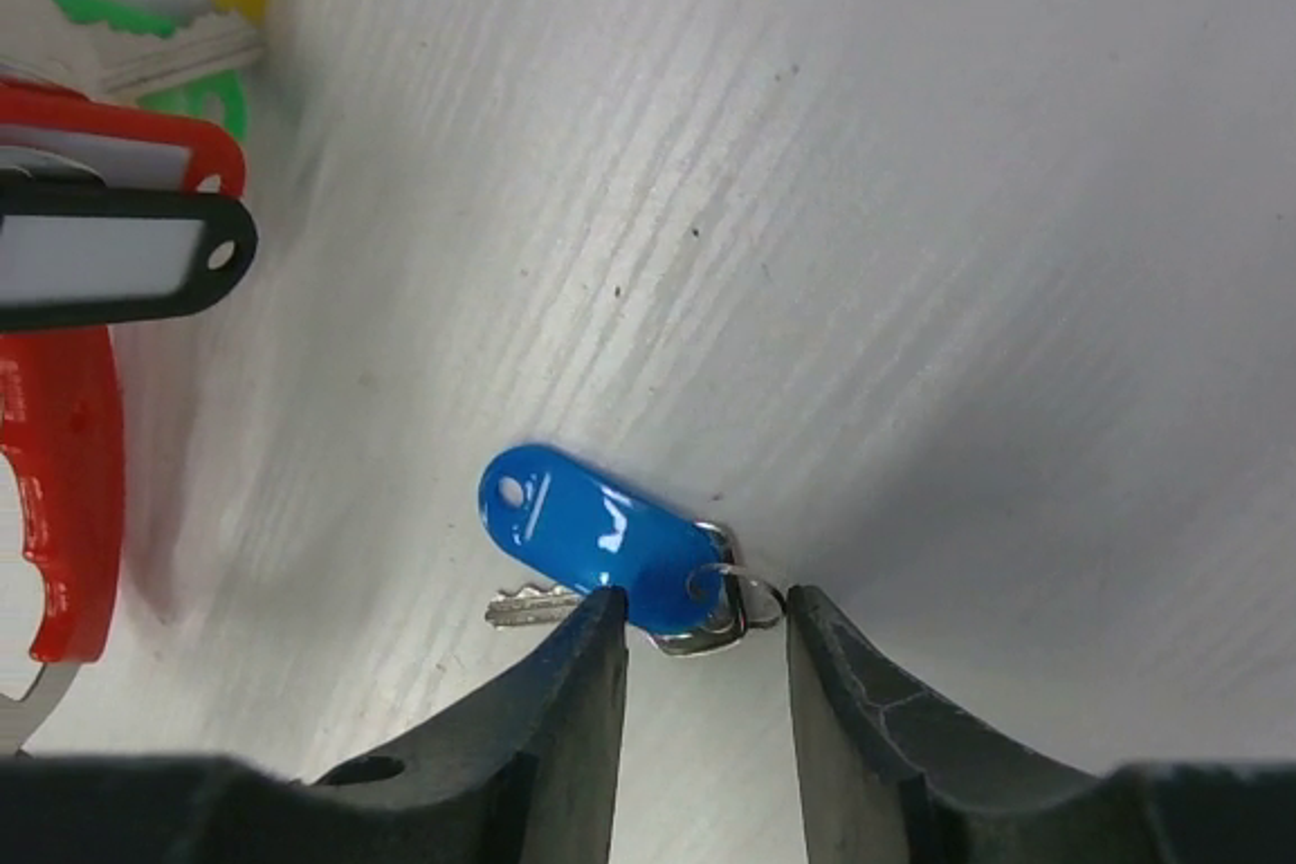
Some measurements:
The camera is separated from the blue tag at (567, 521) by 154 mm.
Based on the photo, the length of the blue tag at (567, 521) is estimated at 48 mm.
